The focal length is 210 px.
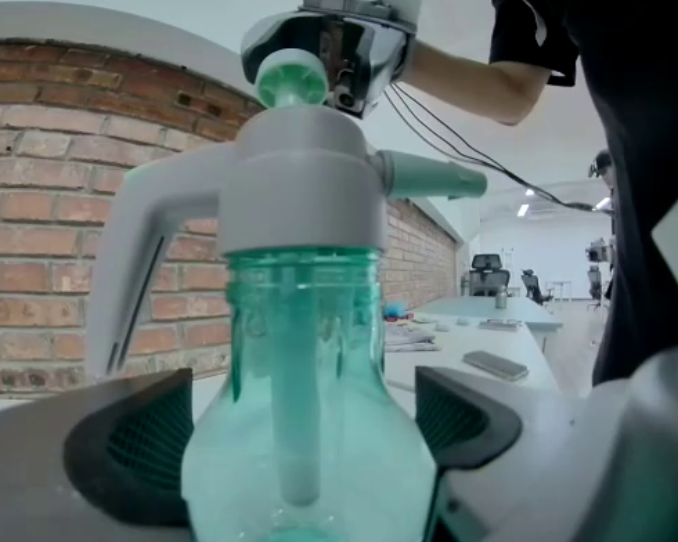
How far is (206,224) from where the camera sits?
376 millimetres

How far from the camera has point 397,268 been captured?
1117 millimetres

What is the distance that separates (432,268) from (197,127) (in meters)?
1.752

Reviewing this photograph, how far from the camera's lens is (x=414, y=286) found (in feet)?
4.340

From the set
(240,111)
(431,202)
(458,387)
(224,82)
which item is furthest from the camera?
(431,202)

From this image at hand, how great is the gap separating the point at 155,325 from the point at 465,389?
0.442m

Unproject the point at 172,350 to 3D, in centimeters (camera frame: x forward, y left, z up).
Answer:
(30.9, 31.1, -15.5)

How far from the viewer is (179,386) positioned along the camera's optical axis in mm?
59

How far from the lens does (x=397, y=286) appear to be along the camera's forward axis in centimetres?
111.0

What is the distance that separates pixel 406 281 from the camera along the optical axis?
121.0cm

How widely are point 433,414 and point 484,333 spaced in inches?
31.19

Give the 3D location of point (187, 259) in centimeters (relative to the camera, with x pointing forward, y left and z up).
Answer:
(34.4, 29.3, 2.3)

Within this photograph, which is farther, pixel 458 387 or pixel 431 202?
pixel 431 202

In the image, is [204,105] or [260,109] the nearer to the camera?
[204,105]

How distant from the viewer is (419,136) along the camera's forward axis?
1111mm

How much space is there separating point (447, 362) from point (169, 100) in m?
0.878

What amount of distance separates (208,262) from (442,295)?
6.746 ft

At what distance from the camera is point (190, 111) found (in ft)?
1.067

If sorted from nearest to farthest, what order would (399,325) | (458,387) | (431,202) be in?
(458,387) → (399,325) → (431,202)

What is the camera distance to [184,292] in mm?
337

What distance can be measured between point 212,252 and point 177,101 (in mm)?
362

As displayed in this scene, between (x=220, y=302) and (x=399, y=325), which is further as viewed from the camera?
(x=399, y=325)

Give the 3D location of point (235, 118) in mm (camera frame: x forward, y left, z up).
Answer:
(416, 249, 391)
